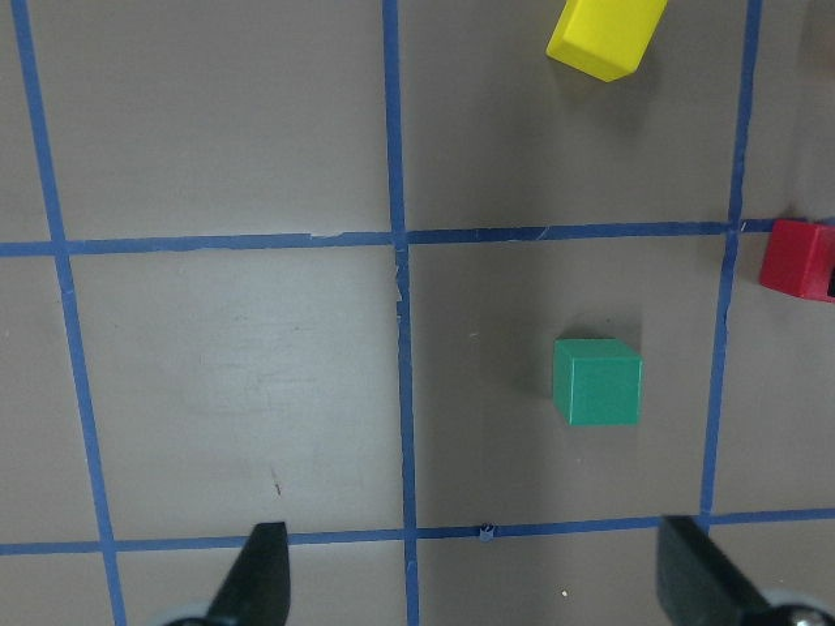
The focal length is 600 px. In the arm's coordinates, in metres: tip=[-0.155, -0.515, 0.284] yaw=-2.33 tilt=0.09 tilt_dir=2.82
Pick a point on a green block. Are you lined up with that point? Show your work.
Green block: at (596, 380)
Spot straight below the gripper: (425, 318)
Error right in the image: about 0.114 m
Error up in the image: about -0.038 m
Image right, in the arm's axes = (cos(yaw), sin(yaw)) = (cos(-2.33), sin(-2.33)) = (-0.688, -0.725)
Image up, in the arm's axes = (-sin(yaw), cos(yaw)) = (0.725, -0.688)
Move = error right * image right + error up * image up = 0.114 * (-0.688, -0.725) + (-0.038) * (0.725, -0.688) = (-0.106, -0.057) m
Target = tip + move = (-0.155, -0.515) + (-0.106, -0.057) = (-0.261, -0.572) m
Length of the move = sqrt((-0.106)^2 + (-0.057)^2) = 0.120 m
Lined up (within 0.02 m)? 0.120 >= 0.02, so no
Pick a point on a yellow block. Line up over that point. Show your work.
Yellow block: at (608, 33)
Spot straight below the gripper: (425, 318)
Error right in the image: about 0.112 m
Error up in the image: about 0.181 m
Image right, in the arm's axes = (cos(yaw), sin(yaw)) = (cos(-2.33), sin(-2.33)) = (-0.688, -0.725)
Image up, in the arm's axes = (-sin(yaw), cos(yaw)) = (0.725, -0.688)
Move = error right * image right + error up * image up = 0.112 * (-0.688, -0.725) + 0.181 * (0.725, -0.688) = (0.054, -0.206) m
Target = tip + move = (-0.155, -0.515) + (0.054, -0.206) = (-0.101, -0.721) m
Length of the move = sqrt(0.054^2 + (-0.206)^2) = 0.213 m
Lined up before moving (within 0.02 m)? 0.213 >= 0.02, so no
